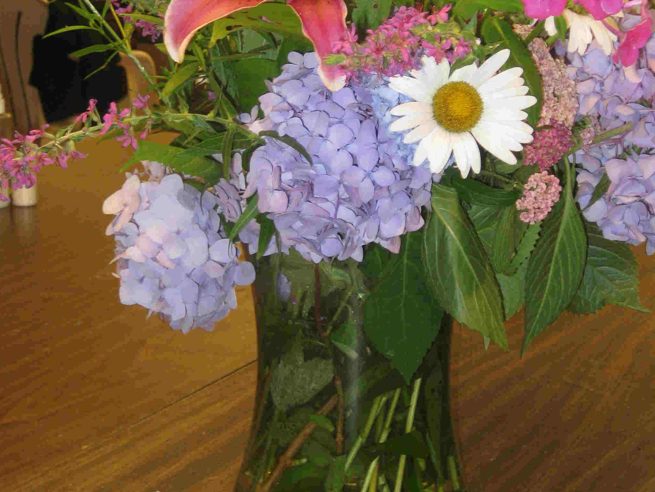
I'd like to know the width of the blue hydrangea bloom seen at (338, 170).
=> From the image, the width of the blue hydrangea bloom seen at (338, 170) is estimated at 11.9 cm.
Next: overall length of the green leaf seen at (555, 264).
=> Judging from the image, the green leaf seen at (555, 264) is about 11.7 cm long.
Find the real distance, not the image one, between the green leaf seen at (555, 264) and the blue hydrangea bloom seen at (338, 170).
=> Going straight from the green leaf seen at (555, 264) to the blue hydrangea bloom seen at (338, 170) covers 15.7 cm.
